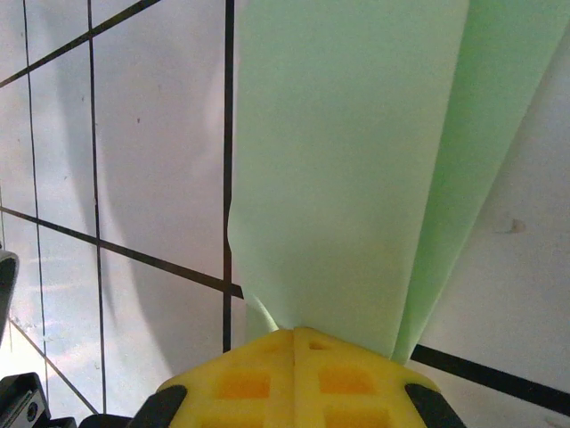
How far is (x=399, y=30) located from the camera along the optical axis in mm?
68

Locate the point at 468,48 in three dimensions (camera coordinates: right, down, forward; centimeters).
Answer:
(3.2, -3.0, 6.1)

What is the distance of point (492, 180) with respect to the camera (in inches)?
2.47

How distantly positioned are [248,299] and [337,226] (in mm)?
39

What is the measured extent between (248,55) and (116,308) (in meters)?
0.136

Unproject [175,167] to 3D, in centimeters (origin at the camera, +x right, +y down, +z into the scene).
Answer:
(-4.0, -1.8, 12.8)

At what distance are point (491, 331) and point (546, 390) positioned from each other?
12 millimetres

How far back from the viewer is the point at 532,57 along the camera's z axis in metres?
0.057

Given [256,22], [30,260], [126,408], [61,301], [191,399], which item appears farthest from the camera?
[30,260]

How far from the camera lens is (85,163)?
18.0cm

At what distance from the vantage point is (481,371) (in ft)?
0.220

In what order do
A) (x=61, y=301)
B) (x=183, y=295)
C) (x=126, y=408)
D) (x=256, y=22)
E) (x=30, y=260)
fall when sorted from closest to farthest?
(x=256, y=22) < (x=183, y=295) < (x=126, y=408) < (x=61, y=301) < (x=30, y=260)

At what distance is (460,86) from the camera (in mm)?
63

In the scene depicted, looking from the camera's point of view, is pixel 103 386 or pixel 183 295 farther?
pixel 103 386

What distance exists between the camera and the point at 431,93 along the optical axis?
65 millimetres

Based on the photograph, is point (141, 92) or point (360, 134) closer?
point (360, 134)

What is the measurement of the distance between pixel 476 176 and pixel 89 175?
0.582 ft

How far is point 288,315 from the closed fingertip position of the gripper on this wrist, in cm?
0.8

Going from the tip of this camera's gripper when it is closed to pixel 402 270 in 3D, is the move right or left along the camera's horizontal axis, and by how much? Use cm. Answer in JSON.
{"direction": "right", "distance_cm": 2.2}

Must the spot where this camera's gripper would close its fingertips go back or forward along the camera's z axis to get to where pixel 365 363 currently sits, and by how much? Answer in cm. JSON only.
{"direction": "back", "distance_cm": 2.3}

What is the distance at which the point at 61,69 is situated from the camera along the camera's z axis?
192 millimetres

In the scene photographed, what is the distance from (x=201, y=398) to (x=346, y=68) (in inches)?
2.79

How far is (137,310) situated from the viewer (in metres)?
0.155

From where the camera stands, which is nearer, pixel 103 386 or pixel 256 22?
pixel 256 22

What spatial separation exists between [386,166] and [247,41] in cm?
5.4

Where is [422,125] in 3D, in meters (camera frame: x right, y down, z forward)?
(0.026, -0.018, 0.067)

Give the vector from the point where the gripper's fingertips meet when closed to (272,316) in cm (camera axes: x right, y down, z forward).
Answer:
(-0.6, -0.7, 0.5)
